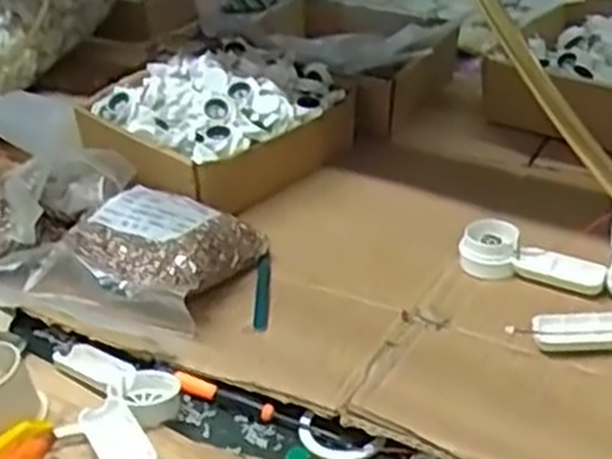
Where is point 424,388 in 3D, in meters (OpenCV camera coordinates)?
(0.076, 0.103, 0.565)

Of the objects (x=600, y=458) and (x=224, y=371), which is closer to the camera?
(x=600, y=458)

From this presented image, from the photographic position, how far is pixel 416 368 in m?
0.584

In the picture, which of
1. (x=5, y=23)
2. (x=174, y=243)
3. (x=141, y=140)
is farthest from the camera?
(x=5, y=23)

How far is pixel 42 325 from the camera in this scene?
675 mm

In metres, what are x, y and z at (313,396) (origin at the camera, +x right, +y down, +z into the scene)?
(0.005, 0.108, 0.566)

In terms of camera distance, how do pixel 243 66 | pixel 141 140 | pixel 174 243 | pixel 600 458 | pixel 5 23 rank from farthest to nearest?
pixel 5 23, pixel 243 66, pixel 141 140, pixel 174 243, pixel 600 458

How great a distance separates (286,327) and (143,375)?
0.108 metres

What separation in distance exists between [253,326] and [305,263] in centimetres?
9.6

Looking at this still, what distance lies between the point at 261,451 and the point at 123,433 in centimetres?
8.8

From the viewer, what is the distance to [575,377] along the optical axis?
0.571m

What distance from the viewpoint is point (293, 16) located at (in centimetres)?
107.9

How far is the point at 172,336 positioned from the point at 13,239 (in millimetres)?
161

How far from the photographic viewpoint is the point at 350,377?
22.73 inches

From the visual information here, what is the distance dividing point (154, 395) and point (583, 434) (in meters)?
0.278

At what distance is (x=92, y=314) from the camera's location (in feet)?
2.126

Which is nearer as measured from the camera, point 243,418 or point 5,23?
point 243,418

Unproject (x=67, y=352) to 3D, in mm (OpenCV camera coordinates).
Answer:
(-179, 93, 655)

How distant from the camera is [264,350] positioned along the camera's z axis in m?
0.615

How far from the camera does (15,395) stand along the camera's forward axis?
570 mm

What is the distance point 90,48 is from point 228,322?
0.625 m

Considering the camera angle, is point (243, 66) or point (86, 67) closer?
point (243, 66)

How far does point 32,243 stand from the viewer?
27.00 inches
